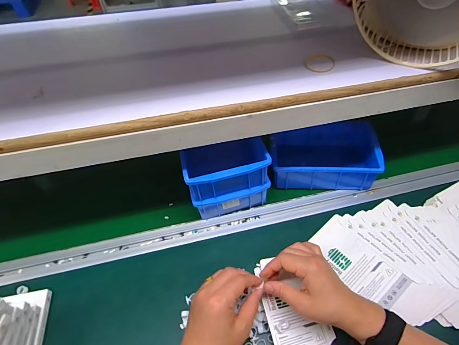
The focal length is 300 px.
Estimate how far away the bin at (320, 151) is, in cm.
58.1
